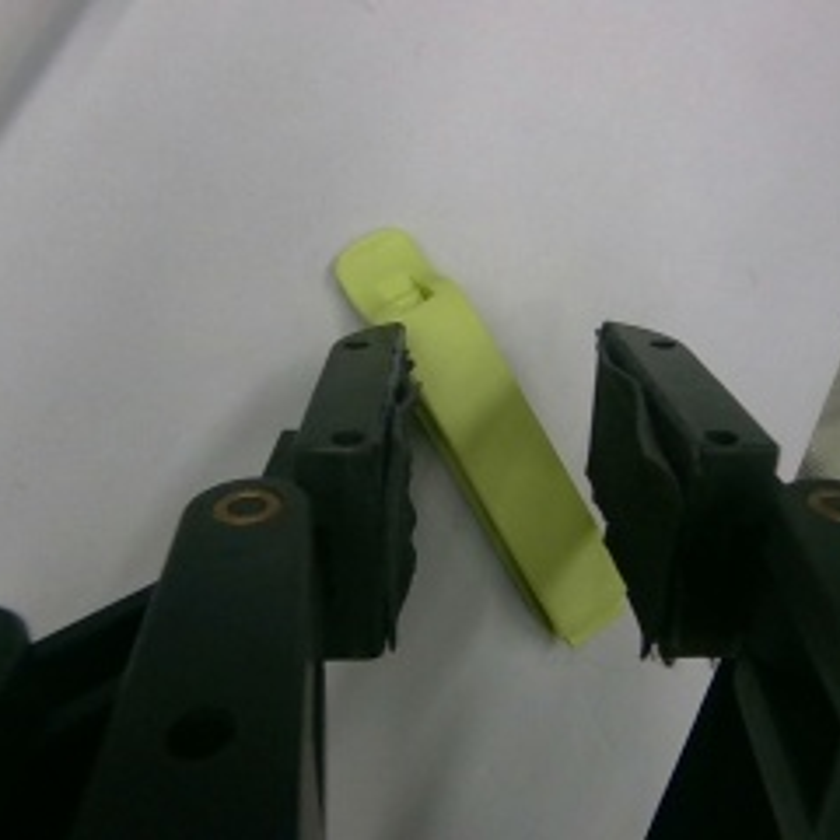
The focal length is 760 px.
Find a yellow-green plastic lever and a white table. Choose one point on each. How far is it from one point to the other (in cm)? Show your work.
Yellow-green plastic lever: pixel (491, 463), depth ≈ 11.1 cm
White table: pixel (61, 264), depth ≈ 10.5 cm
Gap in the image plane ≈ 6.6 cm
Depth gap = 11.1 - 10.5 = 0.6 cm
Total distance = √(gap in the image plane² + depth gap²) = √(6.6² + 0.6²) = 6.6 cm
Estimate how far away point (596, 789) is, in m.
0.118
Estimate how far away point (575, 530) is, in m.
0.115
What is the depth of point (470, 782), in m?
0.112
